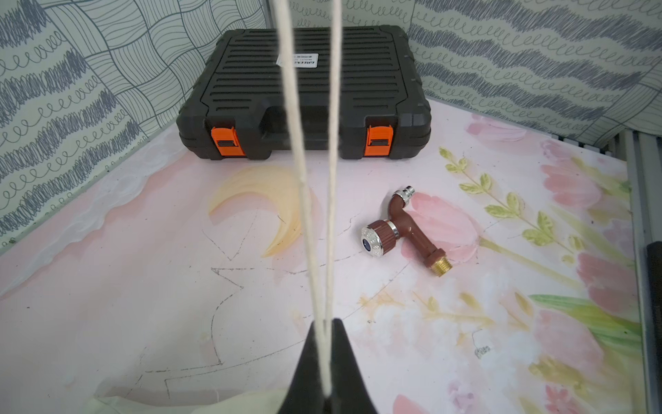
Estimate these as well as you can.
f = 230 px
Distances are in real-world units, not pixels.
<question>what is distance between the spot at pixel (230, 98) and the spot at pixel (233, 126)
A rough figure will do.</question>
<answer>4 cm</answer>
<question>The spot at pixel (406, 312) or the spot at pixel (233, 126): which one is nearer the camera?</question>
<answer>the spot at pixel (406, 312)</answer>
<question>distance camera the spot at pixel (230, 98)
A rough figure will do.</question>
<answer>34 cm</answer>
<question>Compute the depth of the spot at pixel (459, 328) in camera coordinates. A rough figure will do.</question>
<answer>25 cm</answer>
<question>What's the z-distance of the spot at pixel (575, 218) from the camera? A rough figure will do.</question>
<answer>31 cm</answer>
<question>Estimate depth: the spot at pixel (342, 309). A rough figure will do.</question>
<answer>27 cm</answer>
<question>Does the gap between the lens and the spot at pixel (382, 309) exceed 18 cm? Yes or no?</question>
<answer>yes</answer>
